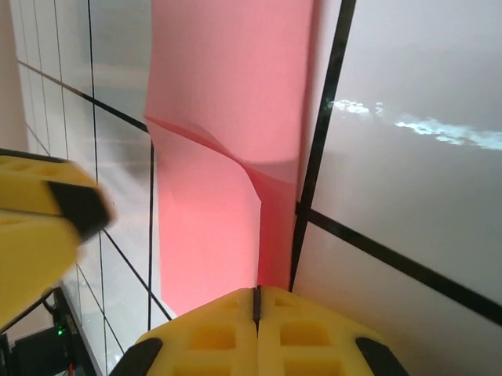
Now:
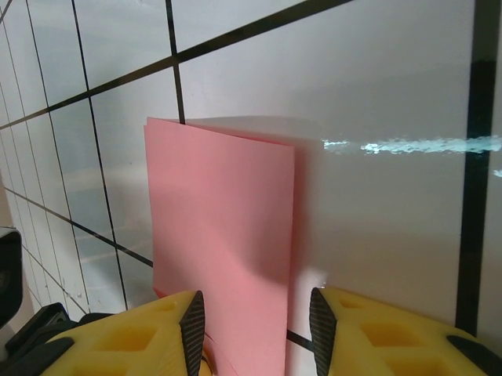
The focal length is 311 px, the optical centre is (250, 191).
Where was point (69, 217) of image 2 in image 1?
[91, 94]
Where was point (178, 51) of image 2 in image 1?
out of view
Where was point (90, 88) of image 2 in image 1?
out of view
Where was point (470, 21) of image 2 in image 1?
out of view
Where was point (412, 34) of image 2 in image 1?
out of view
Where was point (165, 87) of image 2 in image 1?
out of view
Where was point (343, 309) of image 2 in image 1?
on the gripper
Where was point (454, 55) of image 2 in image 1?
out of view
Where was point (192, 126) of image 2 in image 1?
out of view
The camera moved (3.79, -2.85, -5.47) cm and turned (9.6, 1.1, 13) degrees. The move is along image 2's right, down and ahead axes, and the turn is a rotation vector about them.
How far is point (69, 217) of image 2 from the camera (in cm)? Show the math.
In image 1: (91, 94)
Lens distortion: small
Without the rotation = (91, 94) rotated by (-9.6, -1.1, -13) degrees = (76, 185)
Parallax in y = 185 − 217 = -32 px
Pixels from centre = 185 − 191 = -6 px
Depth = (focal length × move down − pixels from centre × move ahead) / parallax = (311 × (-2.85) − (-6) × (-5.47)) / (-32) = (-886.35 − 32.82) / (-32) = -919.17 / (-32) = 28.7 cm
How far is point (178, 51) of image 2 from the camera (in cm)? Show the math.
In image 1: out of view, so can't triangulate
Depth ≈ 11.9 cm
